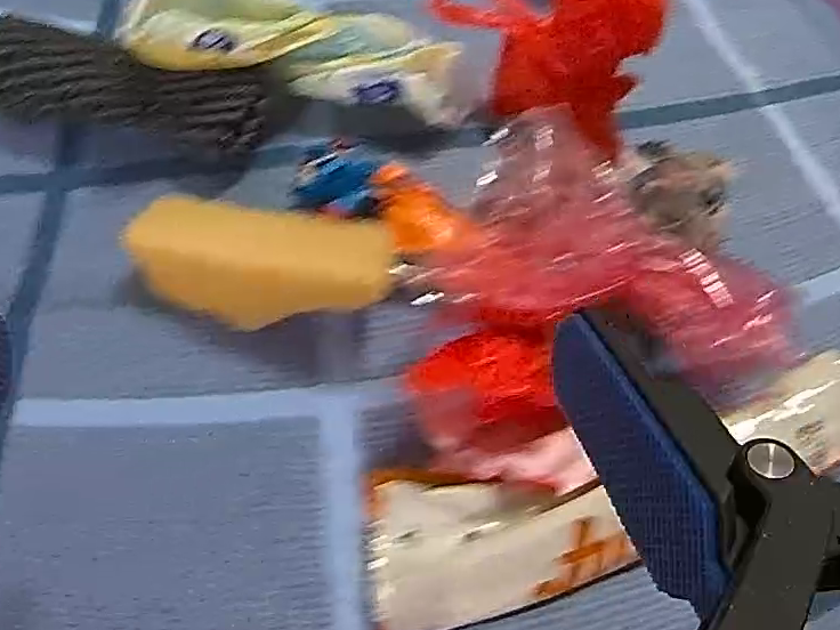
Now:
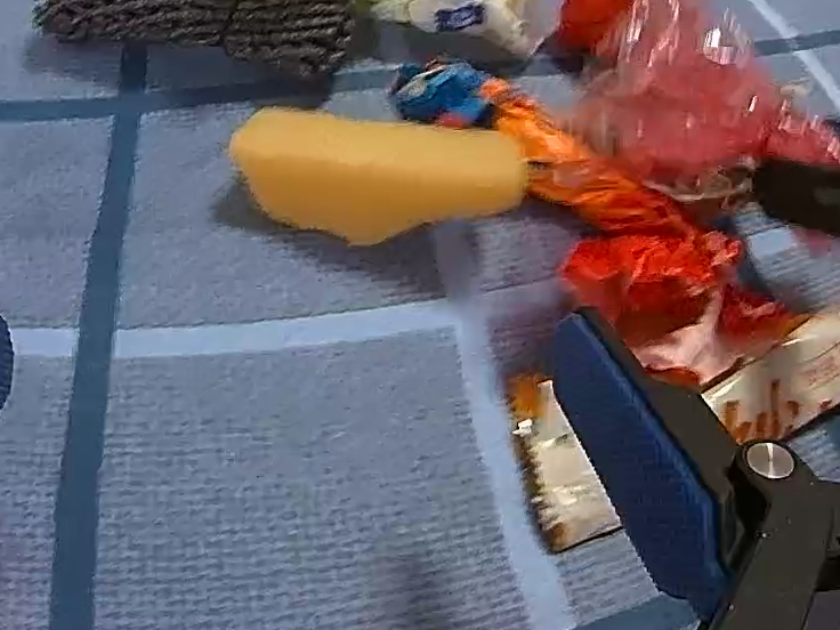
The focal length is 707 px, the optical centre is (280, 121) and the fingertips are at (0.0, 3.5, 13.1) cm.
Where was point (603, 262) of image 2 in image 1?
[457, 368]
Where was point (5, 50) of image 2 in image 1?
out of view
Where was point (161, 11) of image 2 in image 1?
[83, 95]
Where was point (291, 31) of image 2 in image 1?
[203, 113]
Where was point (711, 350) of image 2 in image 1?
[575, 460]
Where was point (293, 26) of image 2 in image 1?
[206, 109]
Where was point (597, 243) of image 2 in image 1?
[458, 346]
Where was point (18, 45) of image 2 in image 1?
out of view
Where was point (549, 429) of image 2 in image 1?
[392, 527]
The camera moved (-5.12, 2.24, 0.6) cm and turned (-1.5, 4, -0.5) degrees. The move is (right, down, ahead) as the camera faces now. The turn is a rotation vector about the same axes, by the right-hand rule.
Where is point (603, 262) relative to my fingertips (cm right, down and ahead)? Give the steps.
In image 1: (457, 368)
Lens distortion: too large to triangulate
Estimated depth ≈ 16.0 cm
Right of the camera ≈ 8.0 cm
Down from the camera ≈ 3.5 cm
From the fingertips = (right, down, depth) - fingertips = (8.0, 3.5, 16.0) - (0.0, 3.5, 13.1) = (8.0, 0.0, 2.9) cm
Between the fingers? no
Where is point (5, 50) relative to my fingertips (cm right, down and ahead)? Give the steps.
In image 1: out of view, so can't triangulate
Estimated depth ≈ 27.7 cm
Right of the camera ≈ -11.5 cm
Down from the camera ≈ -2.9 cm
From the fingertips = (right, down, depth) - fingertips = (-11.5, -2.9, 27.7) - (0.0, 3.5, 13.1) = (-11.5, -6.4, 14.6) cm
Between the fingers? no
